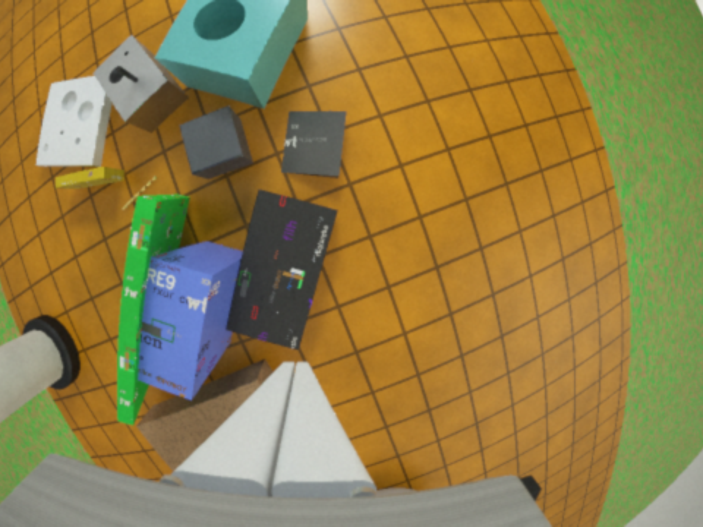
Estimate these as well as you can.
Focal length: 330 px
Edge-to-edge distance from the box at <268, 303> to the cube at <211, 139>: 0.03 m
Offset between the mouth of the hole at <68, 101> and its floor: 0.01 m
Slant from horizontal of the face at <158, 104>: 90°
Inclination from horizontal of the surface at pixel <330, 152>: 21°
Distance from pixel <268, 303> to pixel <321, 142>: 0.13 m
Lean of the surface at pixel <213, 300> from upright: 1°
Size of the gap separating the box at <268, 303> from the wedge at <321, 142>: 0.02 m
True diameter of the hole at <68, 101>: 0.02 m
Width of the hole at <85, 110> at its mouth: 0.02 m
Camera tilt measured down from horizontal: 80°
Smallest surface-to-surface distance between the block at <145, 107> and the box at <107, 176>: 0.04 m
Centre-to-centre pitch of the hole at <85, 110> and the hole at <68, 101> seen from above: 0.03 m
